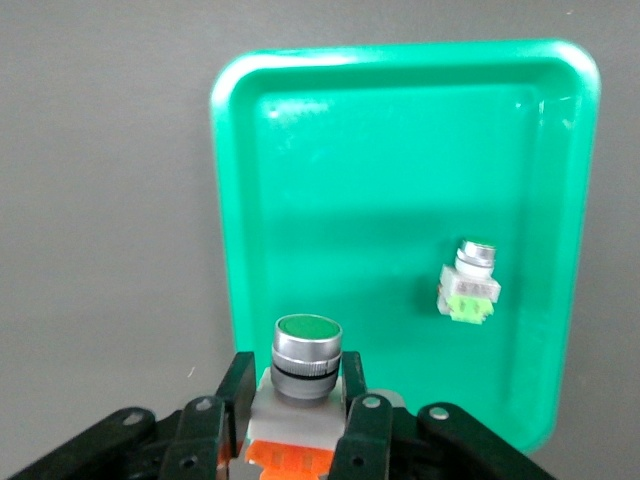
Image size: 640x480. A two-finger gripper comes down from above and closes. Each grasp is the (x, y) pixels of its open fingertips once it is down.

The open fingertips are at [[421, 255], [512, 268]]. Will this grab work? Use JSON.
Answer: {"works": true}

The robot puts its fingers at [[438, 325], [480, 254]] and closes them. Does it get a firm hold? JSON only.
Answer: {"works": false, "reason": "finger_hits_object"}

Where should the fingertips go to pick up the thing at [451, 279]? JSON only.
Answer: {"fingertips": [[427, 269], [499, 279]]}

